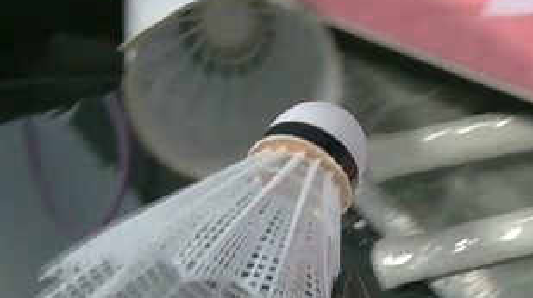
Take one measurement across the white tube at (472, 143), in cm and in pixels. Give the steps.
True span ≈ 2.6 cm
Opposite edges: (467, 117), (476, 161)
Apparent span = √((476 − 467)² + (161 − 117)²) = 45 px
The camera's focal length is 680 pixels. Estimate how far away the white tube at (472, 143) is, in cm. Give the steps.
Distance = focal length × true span ÷ apparent span = 680 × 2.6 ÷ 45 = 39.3 cm
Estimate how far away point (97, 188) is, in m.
0.547
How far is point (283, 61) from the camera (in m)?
0.236
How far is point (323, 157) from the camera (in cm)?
15.8
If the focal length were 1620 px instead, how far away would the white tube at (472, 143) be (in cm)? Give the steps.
Distance = focal length × true span ÷ apparent span = 1620 × 2.6 ÷ 45 = 93.6 cm
